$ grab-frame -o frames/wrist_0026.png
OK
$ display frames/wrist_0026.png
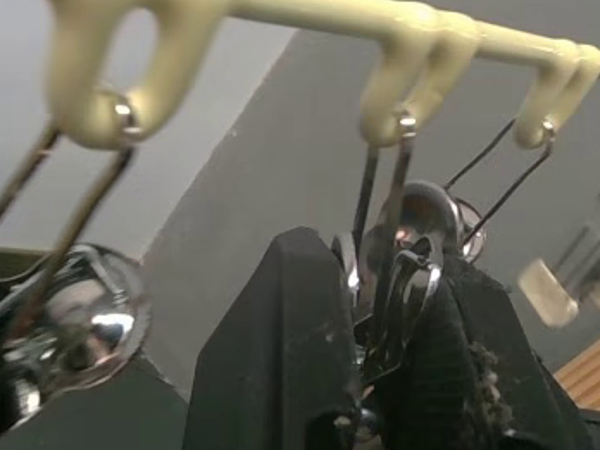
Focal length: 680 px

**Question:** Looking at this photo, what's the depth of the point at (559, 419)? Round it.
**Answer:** approximately 0.07 metres

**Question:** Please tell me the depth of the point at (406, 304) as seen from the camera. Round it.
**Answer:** approximately 0.08 metres

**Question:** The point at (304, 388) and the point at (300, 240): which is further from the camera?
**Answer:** the point at (300, 240)

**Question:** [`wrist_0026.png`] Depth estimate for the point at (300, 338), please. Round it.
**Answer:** approximately 0.07 metres

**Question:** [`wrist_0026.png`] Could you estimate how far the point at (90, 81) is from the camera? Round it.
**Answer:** approximately 0.08 metres

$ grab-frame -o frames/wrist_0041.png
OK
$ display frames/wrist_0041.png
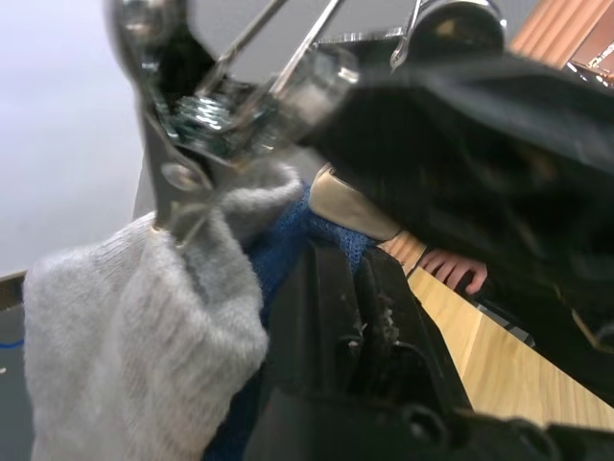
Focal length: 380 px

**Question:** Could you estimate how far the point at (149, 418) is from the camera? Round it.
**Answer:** approximately 0.07 metres

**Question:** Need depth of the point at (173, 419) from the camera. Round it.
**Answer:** approximately 0.07 metres

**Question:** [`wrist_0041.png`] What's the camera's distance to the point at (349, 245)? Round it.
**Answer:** approximately 0.08 metres

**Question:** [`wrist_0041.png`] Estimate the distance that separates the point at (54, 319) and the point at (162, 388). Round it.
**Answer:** approximately 0.05 metres

